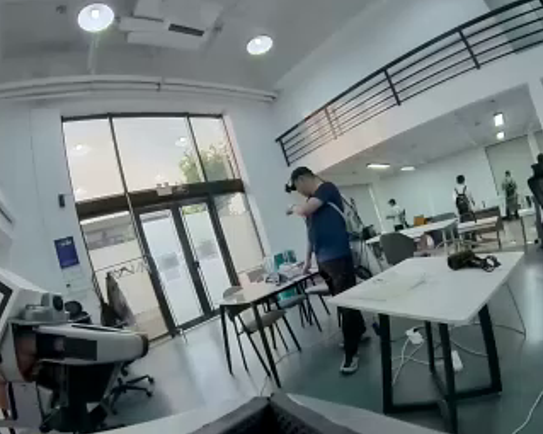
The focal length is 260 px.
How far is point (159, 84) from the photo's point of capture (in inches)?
189.56

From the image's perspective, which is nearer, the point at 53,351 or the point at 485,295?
the point at 53,351

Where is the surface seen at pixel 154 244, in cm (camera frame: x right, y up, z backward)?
(-216.3, -45.2, -448.8)

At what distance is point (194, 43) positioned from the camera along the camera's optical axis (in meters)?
4.429

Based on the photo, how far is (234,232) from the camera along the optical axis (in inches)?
221.29

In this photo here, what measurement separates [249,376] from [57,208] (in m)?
3.866

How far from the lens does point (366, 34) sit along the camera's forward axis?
4778 mm

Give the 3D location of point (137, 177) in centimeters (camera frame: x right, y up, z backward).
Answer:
(-253.9, 80.7, -464.5)

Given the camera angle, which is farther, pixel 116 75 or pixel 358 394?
pixel 116 75

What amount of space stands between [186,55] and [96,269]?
467.0 centimetres

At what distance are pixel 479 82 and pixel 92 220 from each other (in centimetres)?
675.2

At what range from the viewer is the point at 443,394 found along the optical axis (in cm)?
106.1

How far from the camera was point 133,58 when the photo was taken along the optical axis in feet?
14.564

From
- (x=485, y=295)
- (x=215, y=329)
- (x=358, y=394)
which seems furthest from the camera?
(x=215, y=329)

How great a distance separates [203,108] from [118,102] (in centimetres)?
195.3

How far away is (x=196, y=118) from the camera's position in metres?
5.926

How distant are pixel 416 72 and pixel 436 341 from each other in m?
4.520

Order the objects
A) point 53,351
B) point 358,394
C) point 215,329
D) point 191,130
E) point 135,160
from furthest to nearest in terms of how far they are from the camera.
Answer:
1. point 191,130
2. point 135,160
3. point 215,329
4. point 358,394
5. point 53,351

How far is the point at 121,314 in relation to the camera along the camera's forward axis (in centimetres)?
340.0

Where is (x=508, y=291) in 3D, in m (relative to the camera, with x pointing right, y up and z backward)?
(2.398, -0.646, -1.973)

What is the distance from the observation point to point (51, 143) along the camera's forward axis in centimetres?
364.2

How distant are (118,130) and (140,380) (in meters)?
4.526

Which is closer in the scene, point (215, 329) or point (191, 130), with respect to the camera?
point (215, 329)
